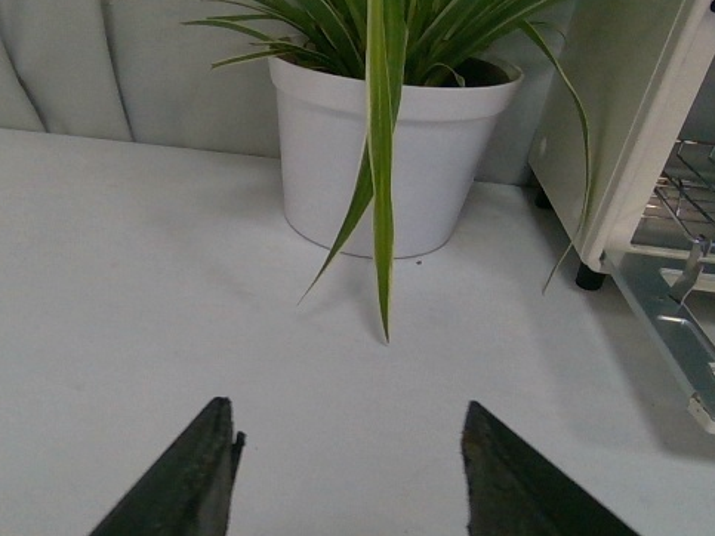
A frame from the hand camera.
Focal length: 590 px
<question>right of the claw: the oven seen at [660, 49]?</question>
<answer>yes</answer>
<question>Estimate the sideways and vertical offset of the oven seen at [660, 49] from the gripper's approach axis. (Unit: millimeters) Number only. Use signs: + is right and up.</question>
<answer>197, 30</answer>
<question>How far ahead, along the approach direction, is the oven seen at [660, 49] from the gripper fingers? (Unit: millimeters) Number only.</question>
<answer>269</answer>
